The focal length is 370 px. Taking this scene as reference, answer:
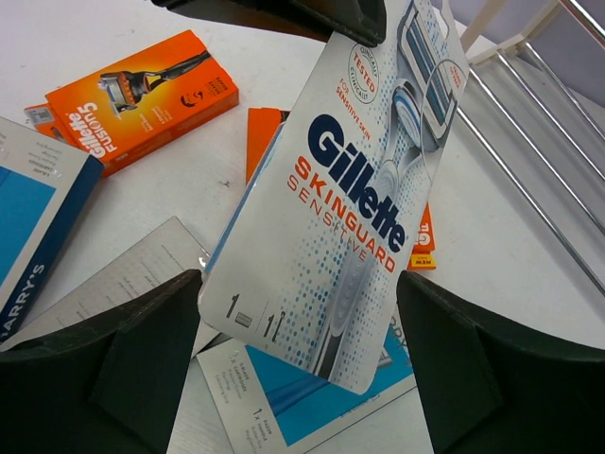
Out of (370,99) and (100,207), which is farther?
(100,207)

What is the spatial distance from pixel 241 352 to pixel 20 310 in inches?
7.74

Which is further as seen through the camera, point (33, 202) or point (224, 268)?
point (33, 202)

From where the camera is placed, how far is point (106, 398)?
0.255ft

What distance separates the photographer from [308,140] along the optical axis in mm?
131

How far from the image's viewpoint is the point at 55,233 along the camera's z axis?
32.7cm

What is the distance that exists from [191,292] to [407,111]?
12.8 cm

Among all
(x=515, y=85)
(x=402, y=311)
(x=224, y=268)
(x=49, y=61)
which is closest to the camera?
(x=224, y=268)

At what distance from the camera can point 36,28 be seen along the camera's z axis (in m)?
0.43

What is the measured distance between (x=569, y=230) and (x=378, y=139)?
0.43 metres

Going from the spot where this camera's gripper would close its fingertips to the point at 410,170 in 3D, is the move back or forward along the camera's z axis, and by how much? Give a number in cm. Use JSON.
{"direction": "forward", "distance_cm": 3.3}

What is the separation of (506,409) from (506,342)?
0.040 feet

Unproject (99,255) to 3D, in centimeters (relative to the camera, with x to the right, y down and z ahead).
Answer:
(-19.6, 3.0, 36.1)

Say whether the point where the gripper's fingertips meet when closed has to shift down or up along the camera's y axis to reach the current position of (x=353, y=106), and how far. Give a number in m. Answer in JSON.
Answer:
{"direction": "up", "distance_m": 0.066}

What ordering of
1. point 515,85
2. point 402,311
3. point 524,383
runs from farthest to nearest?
point 515,85 > point 402,311 > point 524,383

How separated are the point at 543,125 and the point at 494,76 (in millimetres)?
95

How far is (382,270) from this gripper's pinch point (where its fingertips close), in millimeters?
43

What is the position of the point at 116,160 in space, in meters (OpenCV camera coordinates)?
(-0.186, -0.066, 0.375)

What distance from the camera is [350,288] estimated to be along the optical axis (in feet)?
0.49

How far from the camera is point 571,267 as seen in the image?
1.464ft

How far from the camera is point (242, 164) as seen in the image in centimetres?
41.7

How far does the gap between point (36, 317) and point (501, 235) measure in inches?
19.62

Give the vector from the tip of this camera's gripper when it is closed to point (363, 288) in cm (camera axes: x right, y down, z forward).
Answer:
(2.9, 0.7, 0.7)

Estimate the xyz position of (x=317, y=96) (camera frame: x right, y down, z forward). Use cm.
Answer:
(0.6, -4.7, 13.4)

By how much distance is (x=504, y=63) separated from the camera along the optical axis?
1.639ft

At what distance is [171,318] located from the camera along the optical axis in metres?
0.11

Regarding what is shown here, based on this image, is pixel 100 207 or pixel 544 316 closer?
pixel 100 207
